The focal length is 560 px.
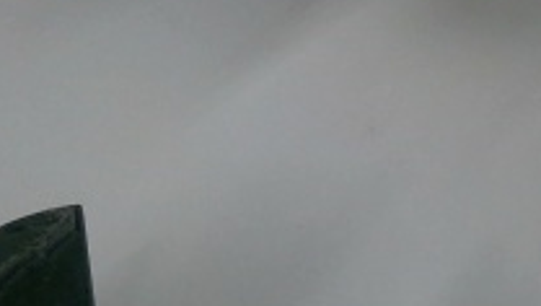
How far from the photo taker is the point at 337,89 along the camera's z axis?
22.2cm

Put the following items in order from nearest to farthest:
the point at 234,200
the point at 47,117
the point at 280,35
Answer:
the point at 234,200 < the point at 47,117 < the point at 280,35

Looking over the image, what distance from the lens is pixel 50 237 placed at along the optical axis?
0.08 meters

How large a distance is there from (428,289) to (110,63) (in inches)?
5.87

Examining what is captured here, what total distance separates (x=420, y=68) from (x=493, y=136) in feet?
0.14

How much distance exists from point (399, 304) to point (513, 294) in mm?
36

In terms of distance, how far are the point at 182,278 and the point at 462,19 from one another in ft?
0.58

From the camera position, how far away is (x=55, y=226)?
81mm

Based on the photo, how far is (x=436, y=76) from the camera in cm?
22.9

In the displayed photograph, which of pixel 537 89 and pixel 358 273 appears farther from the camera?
pixel 537 89

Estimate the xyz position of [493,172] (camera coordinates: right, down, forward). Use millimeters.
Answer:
(79, 7, 194)

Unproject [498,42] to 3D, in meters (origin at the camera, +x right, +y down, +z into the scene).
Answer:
(0.101, -0.049, 0.245)

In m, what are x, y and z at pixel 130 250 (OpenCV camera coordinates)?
(-0.042, 0.029, 0.171)

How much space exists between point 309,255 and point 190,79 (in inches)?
3.59

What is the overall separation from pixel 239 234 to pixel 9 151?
0.09 m

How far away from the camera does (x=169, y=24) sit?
24.7cm

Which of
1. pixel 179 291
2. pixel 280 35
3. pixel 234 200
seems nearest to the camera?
pixel 179 291

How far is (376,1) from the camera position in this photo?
0.26 m

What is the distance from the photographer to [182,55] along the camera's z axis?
234 millimetres

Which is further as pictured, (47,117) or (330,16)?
(330,16)

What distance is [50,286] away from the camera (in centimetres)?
7.7

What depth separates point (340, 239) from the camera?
0.17m

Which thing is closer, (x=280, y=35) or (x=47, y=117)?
(x=47, y=117)
